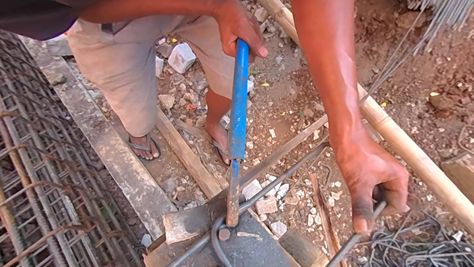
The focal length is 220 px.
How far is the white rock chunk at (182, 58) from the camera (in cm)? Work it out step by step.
Opposite edges: (190, 47), (172, 67)
Real size: about 15.4 cm
Apparent size = sqrt((190 - 172)^2 + (67 - 47)^2) = 27 px
Depth = focal length * real size / apparent size = 220 * 15.4 / 27 = 125.5 cm
